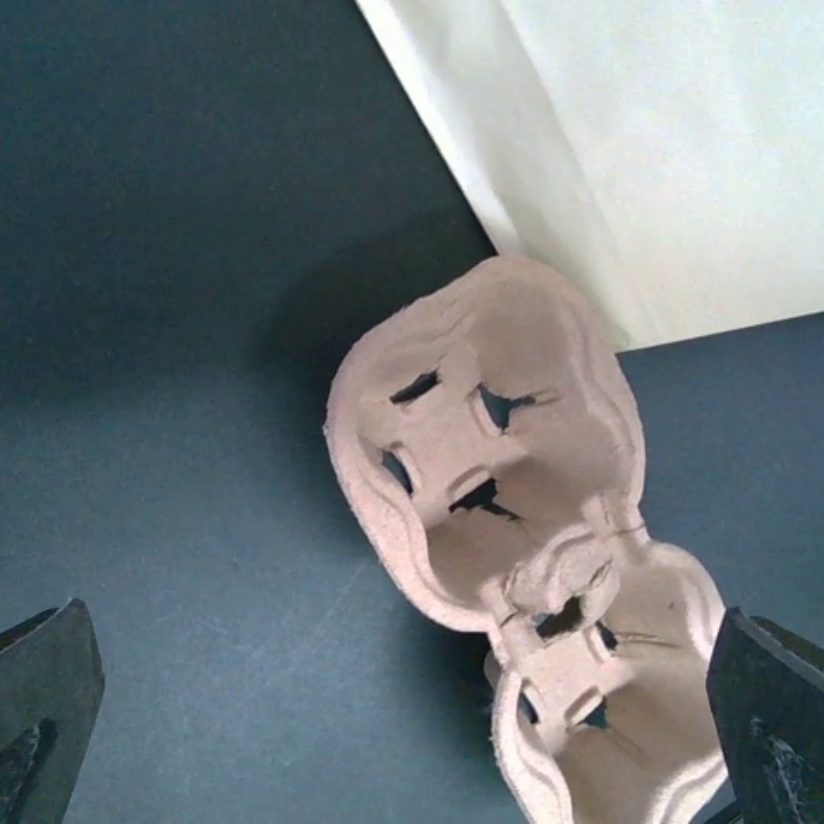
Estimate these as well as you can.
[request] Could you work out how far sideways the hand has to go to line up with the bag at column 709, row 155?
[reply] Right 8.0 cm.
[request] Is the bag at column 709, row 155 higher or lower than the gripper's aim point in the wrist camera, and by what distance?
[reply] Up 5.7 cm.
[request] Tell me how much farther the gripper must advance to line up with the bag at column 709, row 155.
[reply] 12.1 cm.
